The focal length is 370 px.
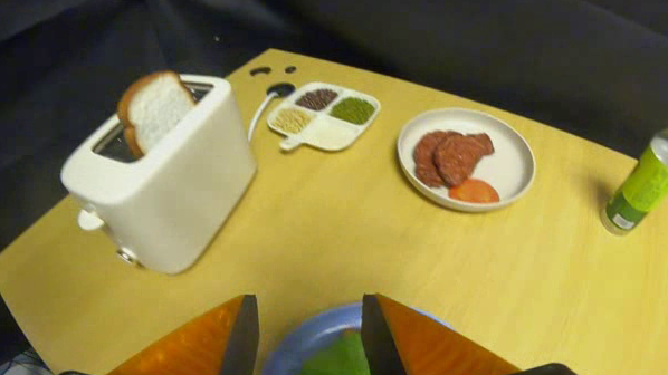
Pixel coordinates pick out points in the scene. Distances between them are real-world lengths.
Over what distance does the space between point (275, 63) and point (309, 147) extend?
1.091ft

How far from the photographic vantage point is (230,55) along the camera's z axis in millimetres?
927

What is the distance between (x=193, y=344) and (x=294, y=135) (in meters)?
0.475

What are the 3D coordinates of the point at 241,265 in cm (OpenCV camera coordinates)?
(-10.8, 10.7, 41.7)

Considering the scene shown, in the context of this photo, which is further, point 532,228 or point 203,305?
point 532,228

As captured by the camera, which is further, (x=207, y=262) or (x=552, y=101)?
(x=552, y=101)

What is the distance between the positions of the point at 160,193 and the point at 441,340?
29.2 centimetres

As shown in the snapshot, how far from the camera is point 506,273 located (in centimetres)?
39.1

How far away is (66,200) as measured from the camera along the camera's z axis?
486 mm

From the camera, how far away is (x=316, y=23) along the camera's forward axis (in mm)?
710

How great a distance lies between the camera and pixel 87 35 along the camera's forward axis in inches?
27.82

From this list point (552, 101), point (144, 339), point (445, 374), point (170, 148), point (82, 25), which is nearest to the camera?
point (445, 374)

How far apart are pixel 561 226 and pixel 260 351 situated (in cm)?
41.1

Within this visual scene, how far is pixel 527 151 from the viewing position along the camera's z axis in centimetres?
48.8

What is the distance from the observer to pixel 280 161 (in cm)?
53.5

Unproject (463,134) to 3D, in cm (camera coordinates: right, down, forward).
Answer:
(19.2, -8.7, 51.3)

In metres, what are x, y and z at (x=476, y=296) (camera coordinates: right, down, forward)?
(0.161, 0.143, 0.376)

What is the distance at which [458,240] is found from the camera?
430 mm

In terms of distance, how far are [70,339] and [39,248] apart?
0.188 meters

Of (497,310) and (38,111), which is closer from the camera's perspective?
(497,310)

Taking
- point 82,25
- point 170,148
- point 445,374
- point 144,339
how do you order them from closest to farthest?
point 445,374 → point 170,148 → point 144,339 → point 82,25

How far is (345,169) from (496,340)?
0.330m

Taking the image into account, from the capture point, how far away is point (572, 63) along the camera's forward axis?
49.2 centimetres
